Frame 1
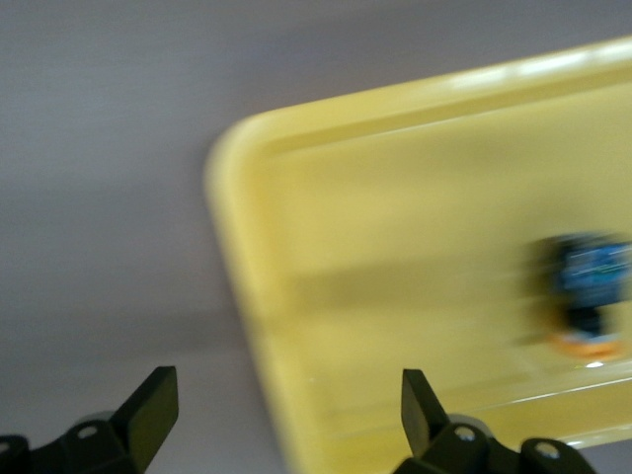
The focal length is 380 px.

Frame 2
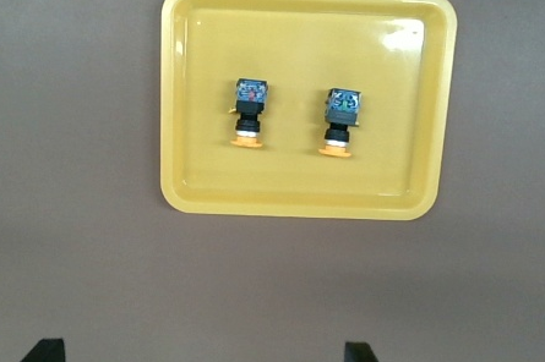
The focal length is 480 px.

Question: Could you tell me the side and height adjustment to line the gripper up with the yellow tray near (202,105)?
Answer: 31mm left, 102mm up

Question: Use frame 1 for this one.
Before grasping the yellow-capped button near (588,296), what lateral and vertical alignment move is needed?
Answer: 176mm right, 16mm up

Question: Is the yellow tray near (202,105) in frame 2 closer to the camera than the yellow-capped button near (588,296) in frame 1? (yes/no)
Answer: No

